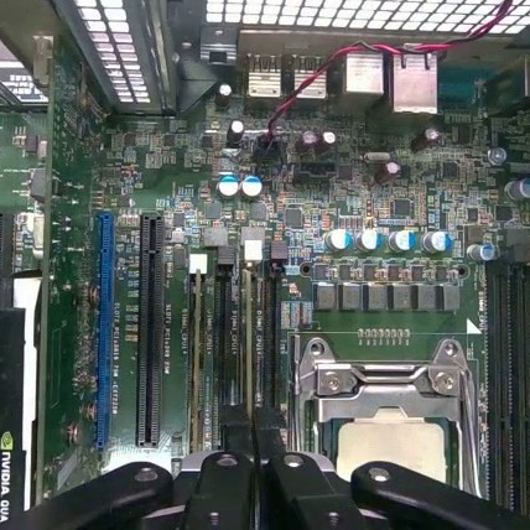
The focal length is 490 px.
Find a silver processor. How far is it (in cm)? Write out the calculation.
Location: (388, 443)
Endpoints: (338, 442), (445, 446)
Span in the image = sqrt((445 - 338)**2 + (446 - 442)**2) = 107 px
Actual span ~ 4.4 cm
Distance from the camera = focal length * actual span / span in the image = 490 * 4.4 / 107 = 20.1 cm
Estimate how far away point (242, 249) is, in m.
0.198
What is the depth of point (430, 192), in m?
0.208
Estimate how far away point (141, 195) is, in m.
0.203
